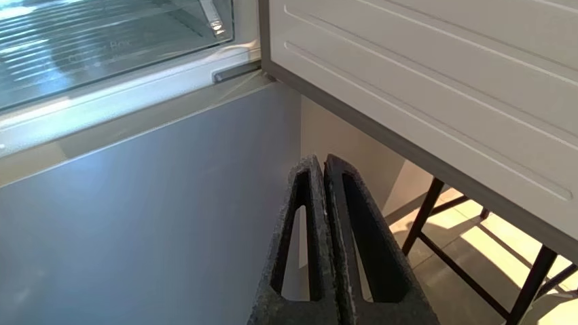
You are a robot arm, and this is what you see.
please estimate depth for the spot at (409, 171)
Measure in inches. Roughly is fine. Close to 54 in.
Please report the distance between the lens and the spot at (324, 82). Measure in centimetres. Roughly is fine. Somewhere near 62 cm.
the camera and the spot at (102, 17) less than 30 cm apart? no
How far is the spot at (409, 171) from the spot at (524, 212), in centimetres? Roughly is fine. They're about 94 cm apart.
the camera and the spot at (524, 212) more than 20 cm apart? yes
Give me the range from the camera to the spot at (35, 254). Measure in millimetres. Roughly 633 mm from the viewpoint.
